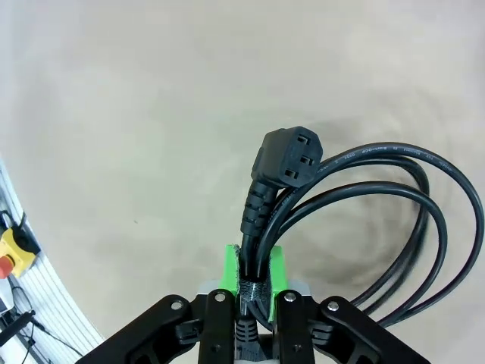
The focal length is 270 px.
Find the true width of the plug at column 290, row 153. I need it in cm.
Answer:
about 2.7 cm
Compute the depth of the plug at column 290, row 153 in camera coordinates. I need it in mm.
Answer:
about 110 mm
